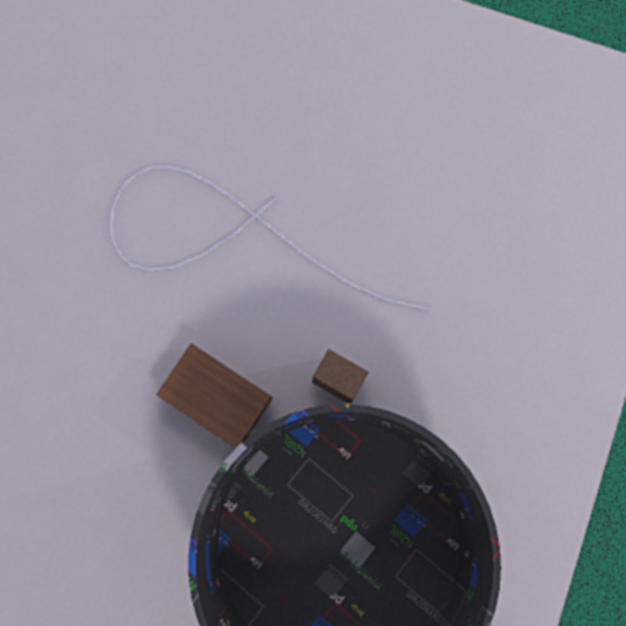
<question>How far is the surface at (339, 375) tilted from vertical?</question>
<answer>roughly 90 degrees</answer>
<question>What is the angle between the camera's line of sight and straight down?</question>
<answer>roughly 8 degrees</answer>
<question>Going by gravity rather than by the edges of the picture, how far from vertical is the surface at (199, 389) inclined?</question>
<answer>roughly 90 degrees</answer>
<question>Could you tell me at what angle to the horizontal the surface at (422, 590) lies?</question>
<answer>roughly 0 degrees</answer>
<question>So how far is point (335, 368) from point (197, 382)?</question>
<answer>roughly 9.9 cm</answer>
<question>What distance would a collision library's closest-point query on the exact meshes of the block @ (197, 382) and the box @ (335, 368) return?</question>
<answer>roughly 3.0 cm</answer>
